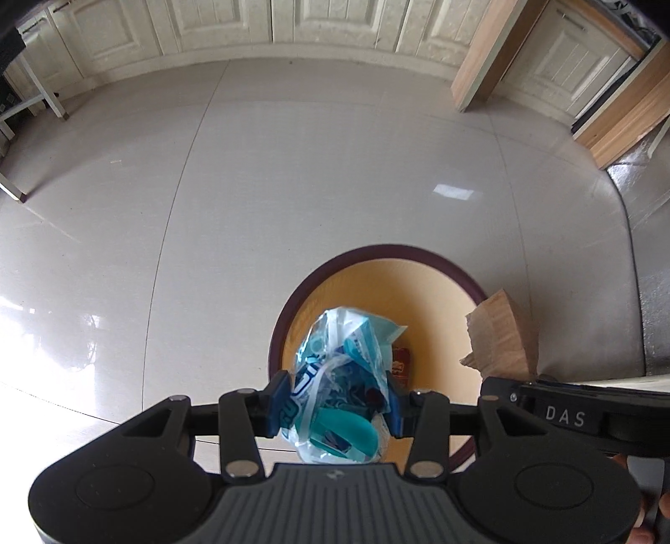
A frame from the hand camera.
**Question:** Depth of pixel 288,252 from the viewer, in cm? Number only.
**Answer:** 55.6

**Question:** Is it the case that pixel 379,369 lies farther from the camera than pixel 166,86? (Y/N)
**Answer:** N

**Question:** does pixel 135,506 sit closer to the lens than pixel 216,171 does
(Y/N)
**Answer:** Y

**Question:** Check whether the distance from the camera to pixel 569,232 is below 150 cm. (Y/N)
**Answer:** Y

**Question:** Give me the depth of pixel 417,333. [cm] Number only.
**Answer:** 46.4

